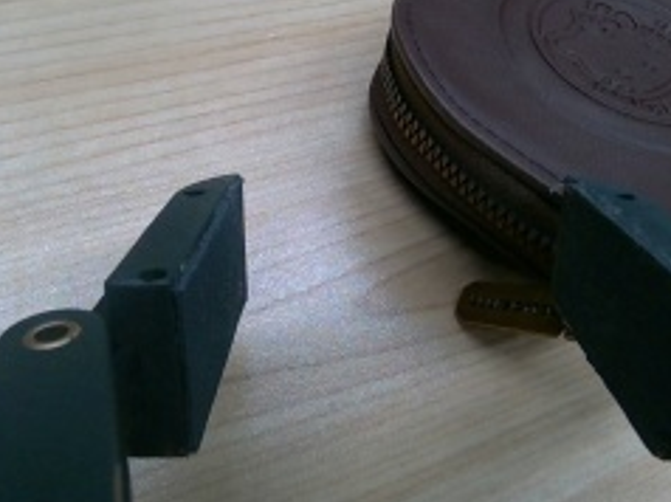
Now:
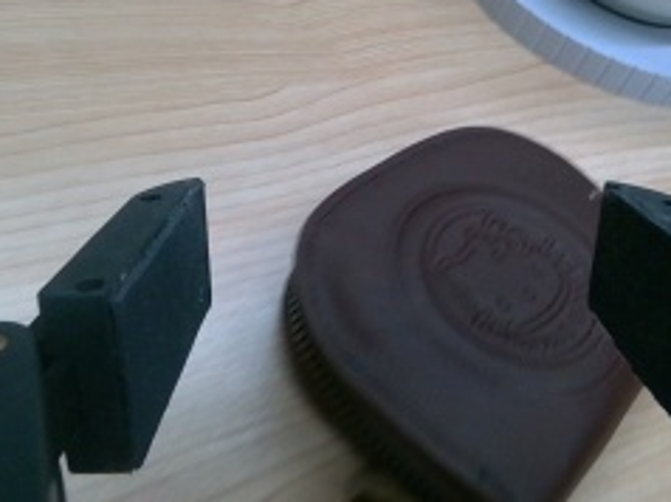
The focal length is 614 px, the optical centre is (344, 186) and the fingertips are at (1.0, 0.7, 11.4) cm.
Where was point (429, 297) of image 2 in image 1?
[543, 63]
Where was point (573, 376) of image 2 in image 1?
out of view
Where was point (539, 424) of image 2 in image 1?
out of view
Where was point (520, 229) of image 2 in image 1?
[627, 12]
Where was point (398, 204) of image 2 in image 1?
out of view
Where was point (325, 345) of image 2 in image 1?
[440, 101]
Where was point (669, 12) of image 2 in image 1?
out of view
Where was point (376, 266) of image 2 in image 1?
[480, 35]
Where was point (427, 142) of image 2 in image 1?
out of view
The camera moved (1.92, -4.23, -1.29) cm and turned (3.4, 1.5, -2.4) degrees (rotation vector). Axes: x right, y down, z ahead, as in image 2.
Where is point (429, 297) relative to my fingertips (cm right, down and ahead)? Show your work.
Same point in image 1: (543, 63)
Lens distortion: small
Corrected for the turn = (543, 63) rotated by (-3.4, -1.5, 2.4) degrees = (528, 109)
Disparity in y = 109 - 297 = -188 px
Pixels from centre = 109 - 186 = -77 px
Depth = (focal length * move down - pixels from centre * move ahead) / disparity = (614 * (-4.23) - (-77) * (-1.29)) / (-188) = (-2597.22 - 99.33) / (-188) = -2696.55 / (-188) = 14.3 cm
Right of the camera = (x - centre x) * depth / focal length = (429 - 344) * 14.3 / 614 = 2.0 cm
Down from the camera = (y - centre y) * depth / focal length = (297 - 186) * 14.3 / 614 = 2.6 cm
From the fingertips = (right, down, depth) - fingertips = (2.0, 2.6, 14.3) - (1.0, 0.7, 11.4) = (1.0, 1.9, 2.9) cm
If I closed now, would that point be between the fingertips? no
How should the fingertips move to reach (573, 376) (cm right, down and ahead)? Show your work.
Same point in image 1: out of view, so can't triangulate
Depth: about 14.0 cm
Right of the camera = (x - centre x) * depth / focal length = (573 - 344) * 14.0 / 614 = 5.2 cm
Down from the camera = (y - centre y) * depth / focal length = (376 - 186) * 14.0 / 614 = 4.3 cm
From the fingertips = (right, down, depth) - fingertips = (5.2, 4.3, 14.0) - (1.0, 0.7, 11.4) = (4.2, 3.6, 2.6) cm
If I closed now, would that point be between the fingertips? no
